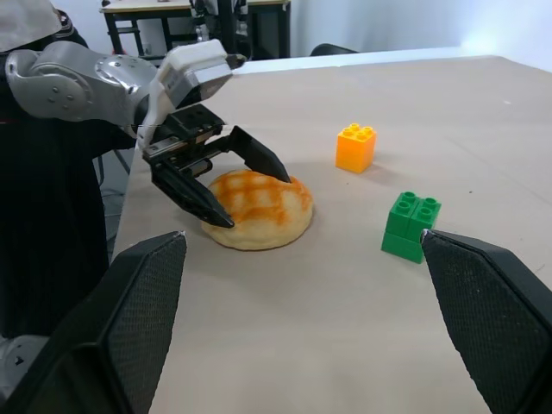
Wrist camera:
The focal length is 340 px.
Q1. Is the surface at [466, 220] in excess of 200 mm from the lens? Answer yes or no.
A1. yes

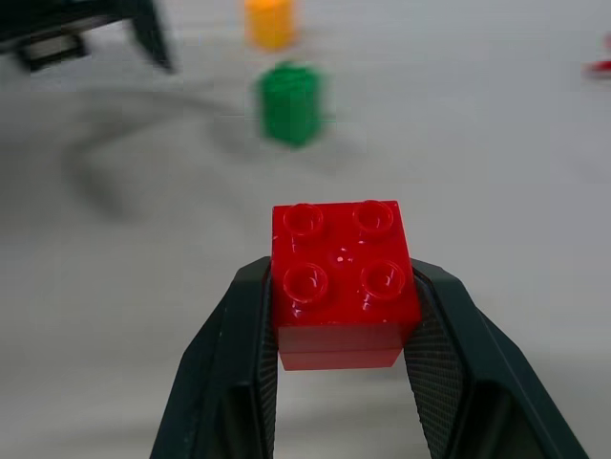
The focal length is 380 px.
Q2. Is the surface at [431, 408] in excess of 40 mm from the lens? Answer yes or no.
A2. yes

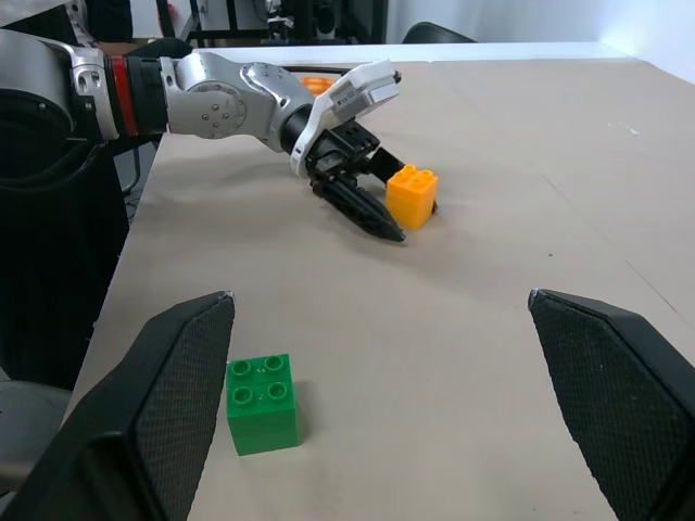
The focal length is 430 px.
Q3. Is the surface at [350, 219] in excess of 740 mm from the lens? Answer yes or no.
A3. no

